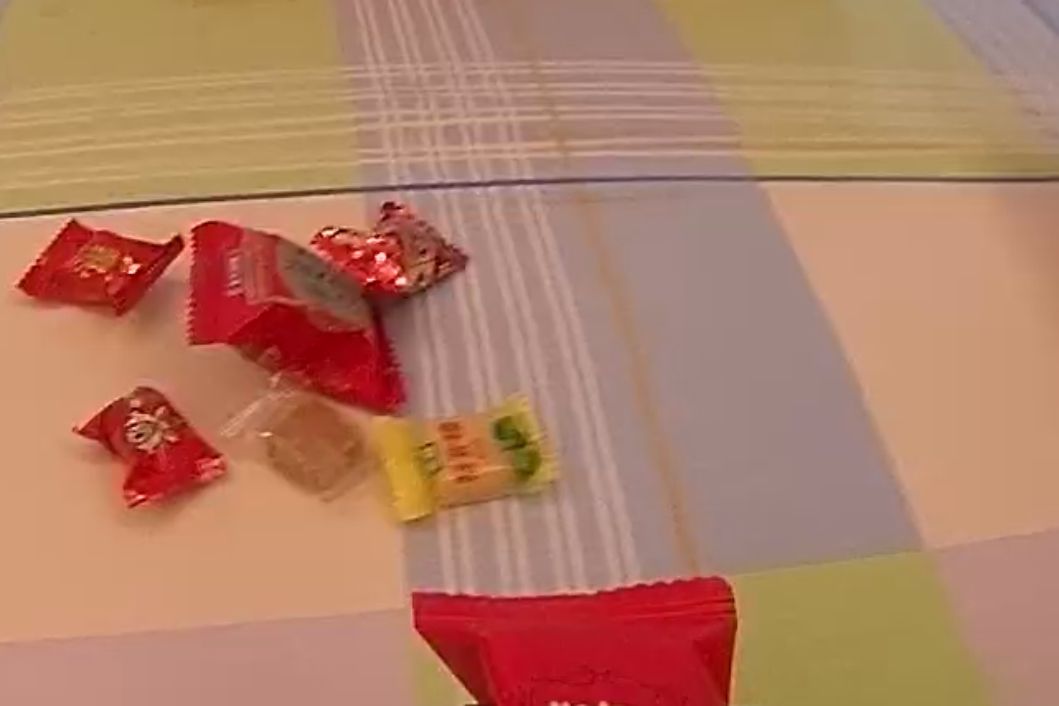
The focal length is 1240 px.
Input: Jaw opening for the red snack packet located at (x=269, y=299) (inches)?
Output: It's about 1.4 in across.
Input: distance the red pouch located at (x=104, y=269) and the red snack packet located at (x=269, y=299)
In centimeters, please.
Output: About 7.1 cm.
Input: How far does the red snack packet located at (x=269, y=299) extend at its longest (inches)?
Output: 2.5 in, roughly.
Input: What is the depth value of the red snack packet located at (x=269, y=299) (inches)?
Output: Depth: 12.8 in.
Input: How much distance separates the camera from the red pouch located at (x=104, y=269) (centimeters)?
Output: Roughly 35.4 cm from the viewpoint.
